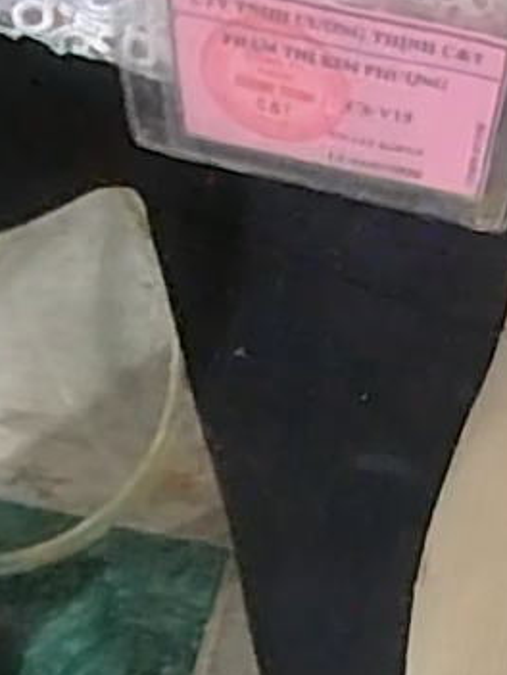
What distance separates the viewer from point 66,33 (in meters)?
0.274

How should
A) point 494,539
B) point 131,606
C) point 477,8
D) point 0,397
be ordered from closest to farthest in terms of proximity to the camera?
point 477,8 → point 494,539 → point 131,606 → point 0,397

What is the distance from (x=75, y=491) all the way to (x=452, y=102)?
1.473 ft

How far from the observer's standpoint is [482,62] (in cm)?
23.6

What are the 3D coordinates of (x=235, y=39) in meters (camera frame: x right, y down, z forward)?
(-0.004, -0.068, 0.253)

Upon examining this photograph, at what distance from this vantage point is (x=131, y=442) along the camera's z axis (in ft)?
2.177

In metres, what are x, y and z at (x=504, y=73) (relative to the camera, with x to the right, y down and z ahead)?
(0.055, -0.057, 0.236)

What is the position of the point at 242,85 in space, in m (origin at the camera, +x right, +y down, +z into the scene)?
(-0.002, -0.060, 0.264)

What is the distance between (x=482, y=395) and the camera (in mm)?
321

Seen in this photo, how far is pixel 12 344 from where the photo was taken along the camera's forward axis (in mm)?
719

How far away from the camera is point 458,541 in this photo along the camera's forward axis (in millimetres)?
296

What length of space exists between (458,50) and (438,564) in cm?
14.2

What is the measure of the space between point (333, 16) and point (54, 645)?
44.4 cm

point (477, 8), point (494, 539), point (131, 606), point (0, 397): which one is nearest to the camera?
point (477, 8)

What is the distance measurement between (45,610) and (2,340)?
19.6 cm

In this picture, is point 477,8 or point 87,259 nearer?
point 477,8

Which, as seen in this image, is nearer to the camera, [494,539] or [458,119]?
[458,119]

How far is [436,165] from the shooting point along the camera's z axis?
265 mm

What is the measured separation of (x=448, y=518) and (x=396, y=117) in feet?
0.386

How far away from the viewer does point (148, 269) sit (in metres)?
0.728

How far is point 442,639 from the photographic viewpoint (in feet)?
0.936

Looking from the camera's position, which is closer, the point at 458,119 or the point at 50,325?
the point at 458,119
